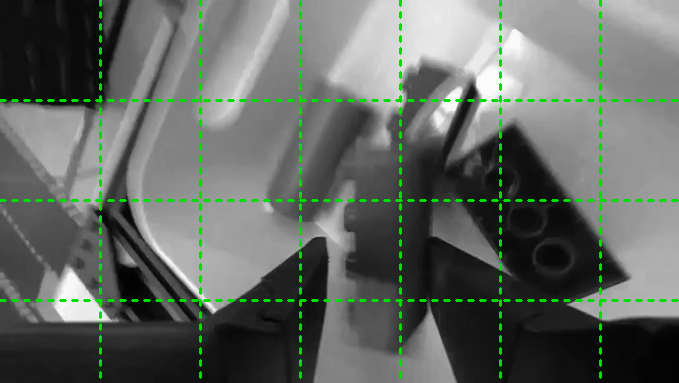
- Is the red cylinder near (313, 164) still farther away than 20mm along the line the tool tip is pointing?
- Yes
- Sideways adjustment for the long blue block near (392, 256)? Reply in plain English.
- It comes to 6mm right.
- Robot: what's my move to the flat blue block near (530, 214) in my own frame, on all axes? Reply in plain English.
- The move is 53mm right, 10mm up and 10mm forward.
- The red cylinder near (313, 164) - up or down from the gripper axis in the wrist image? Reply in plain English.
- Shift up, then it points at the red cylinder near (313, 164).
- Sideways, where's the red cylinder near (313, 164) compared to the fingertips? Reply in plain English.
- Something like 23mm left.
